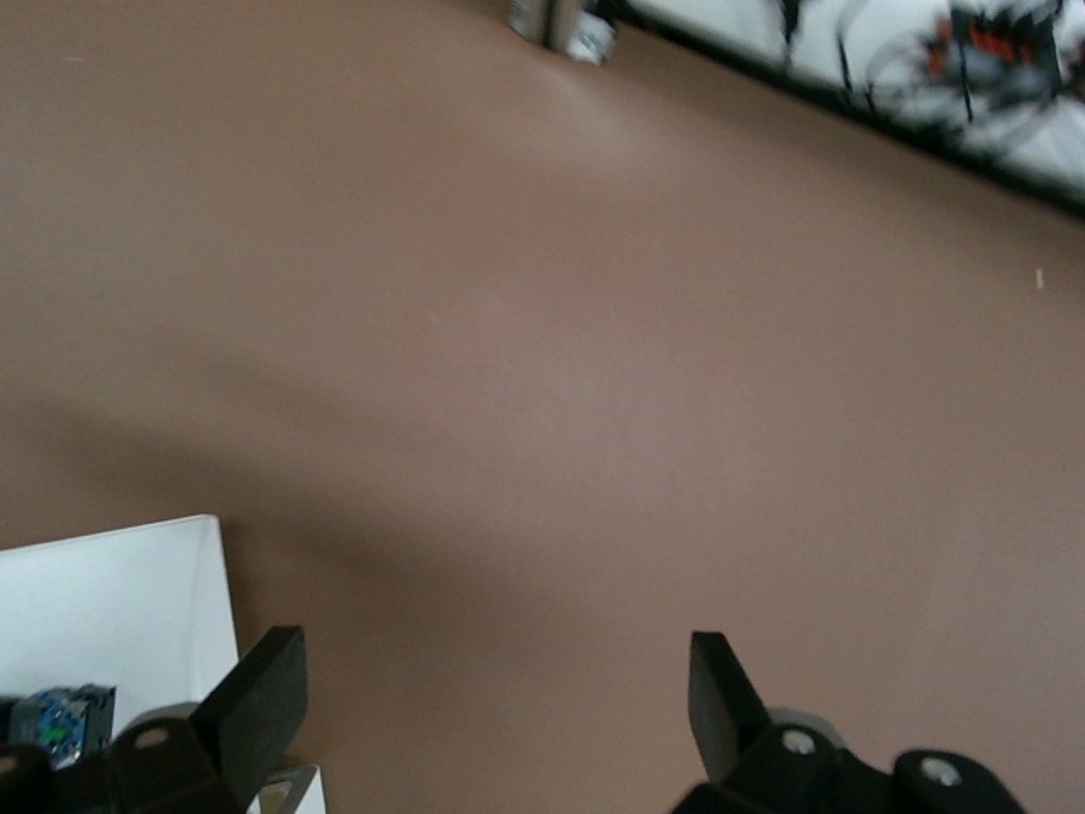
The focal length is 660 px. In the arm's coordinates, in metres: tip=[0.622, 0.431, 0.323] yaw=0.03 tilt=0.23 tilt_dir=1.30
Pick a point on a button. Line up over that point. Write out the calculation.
Button: at (53, 723)
Where the gripper would land: (499, 533)
Error right in the picture ≈ -0.263 m
Error up in the picture ≈ -0.098 m
Picture right, in the arm's axes = (cos(yaw), sin(yaw)) = (cos(0.03), sin(0.03)) = (1.000, 0.030)
Picture up, in the arm's axes = (-sin(yaw), cos(yaw)) = (-0.030, 1.000)
Move = error right × picture right + error up × picture up = -0.263 × (1.000, 0.030) + (-0.098) × (-0.030, 1.000) = (-0.260, -0.106) m
New position = tip + move = (0.622, 0.431) + (-0.260, -0.106) = (0.362, 0.325) m
Distance to move = √((-0.260)² + (-0.106)²) = 0.281 m
Lined up to begin with (within 0.02 m)? 0.281 ≥ 0.02, so no
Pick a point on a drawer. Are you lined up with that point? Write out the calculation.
Drawer: at (117, 609)
Where the gripper would land: (499, 533)
Error right in the picture ≈ -0.239 m
Error up in the picture ≈ -0.037 m
Picture right, in the arm's axes = (cos(yaw), sin(yaw)) = (cos(0.03), sin(0.03)) = (1.000, 0.030)
Picture up, in the arm's axes = (-sin(yaw), cos(yaw)) = (-0.030, 1.000)
Move = error right × picture right + error up × picture up = -0.239 × (1.000, 0.030) + (-0.037) × (-0.030, 1.000) = (-0.238, -0.044) m
New position = tip + move = (0.622, 0.431) + (-0.238, -0.044) = (0.384, 0.387) m
Distance to move = √((-0.238)² + (-0.044)²) = 0.242 m
Lined up (within 0.02 m)? 0.242 ≥ 0.02, so no
